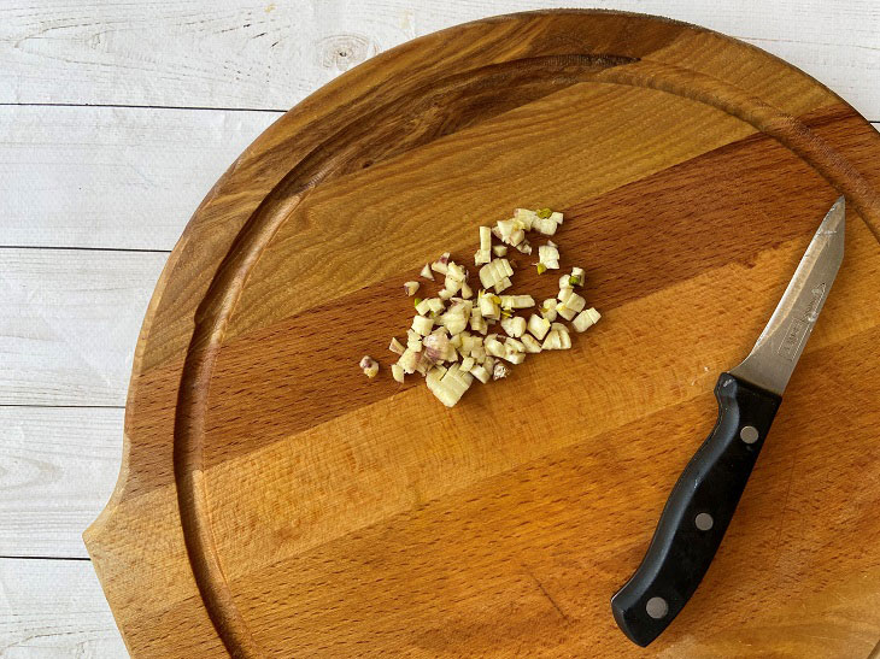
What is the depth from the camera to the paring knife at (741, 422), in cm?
28.8
